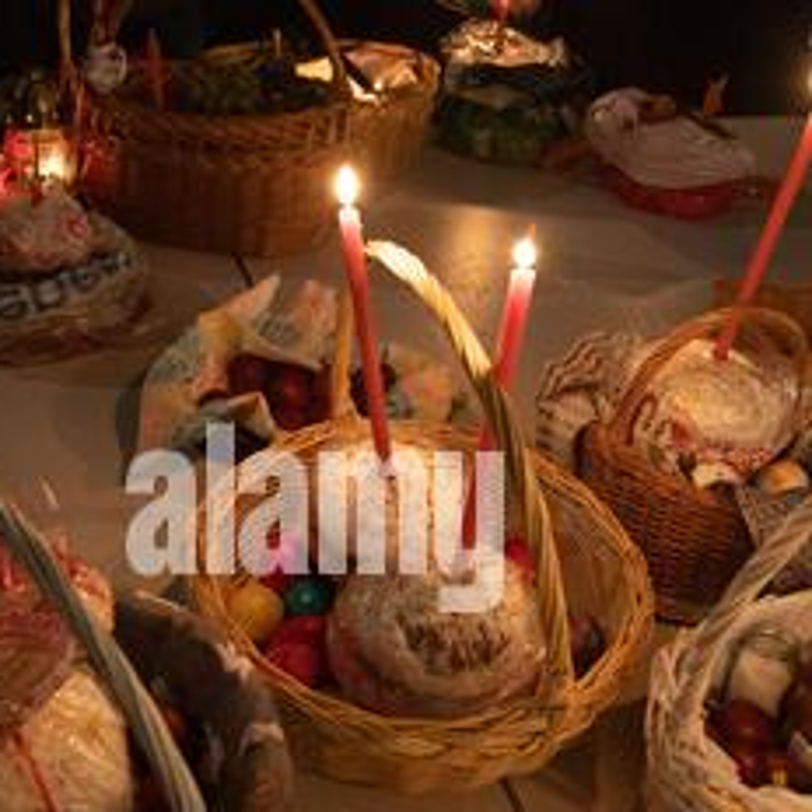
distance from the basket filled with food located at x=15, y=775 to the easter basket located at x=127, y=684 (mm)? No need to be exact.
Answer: 126 mm
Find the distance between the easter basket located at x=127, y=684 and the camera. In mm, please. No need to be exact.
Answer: 1005 mm
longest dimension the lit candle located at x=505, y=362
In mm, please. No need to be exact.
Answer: 191 mm
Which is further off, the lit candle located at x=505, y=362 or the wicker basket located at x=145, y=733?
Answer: the lit candle
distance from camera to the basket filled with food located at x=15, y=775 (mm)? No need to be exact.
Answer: 1093 mm
